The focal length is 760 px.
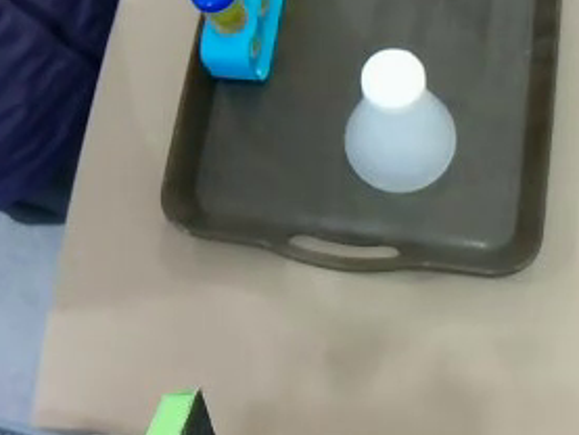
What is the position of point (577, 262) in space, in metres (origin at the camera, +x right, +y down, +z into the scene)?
(0.216, 0.035, 0.542)

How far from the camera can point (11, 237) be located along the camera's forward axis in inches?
64.15

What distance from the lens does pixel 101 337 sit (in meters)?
0.595

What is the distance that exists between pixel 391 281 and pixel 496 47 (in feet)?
0.669

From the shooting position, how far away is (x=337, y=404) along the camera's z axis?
554 mm

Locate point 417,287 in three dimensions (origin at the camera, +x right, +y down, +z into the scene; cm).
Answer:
(9.5, 5.3, 56.0)

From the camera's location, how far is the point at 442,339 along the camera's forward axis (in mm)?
549

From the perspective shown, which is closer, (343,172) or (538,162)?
(538,162)

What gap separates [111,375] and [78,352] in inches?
1.37

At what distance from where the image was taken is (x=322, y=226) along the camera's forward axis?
1.891 ft

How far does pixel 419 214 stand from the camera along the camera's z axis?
1.857ft

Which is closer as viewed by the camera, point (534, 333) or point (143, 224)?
point (534, 333)

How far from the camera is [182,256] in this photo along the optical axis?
1.954ft

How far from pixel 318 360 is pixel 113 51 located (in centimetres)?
31.6

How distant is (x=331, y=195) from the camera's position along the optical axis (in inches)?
22.85

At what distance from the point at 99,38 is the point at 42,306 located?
0.992m

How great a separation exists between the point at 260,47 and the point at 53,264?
115.0cm

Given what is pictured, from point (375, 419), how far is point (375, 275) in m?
0.108

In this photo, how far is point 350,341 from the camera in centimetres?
56.1

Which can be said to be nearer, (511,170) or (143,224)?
(511,170)

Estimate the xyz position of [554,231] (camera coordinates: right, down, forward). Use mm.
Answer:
(200, 11, 549)
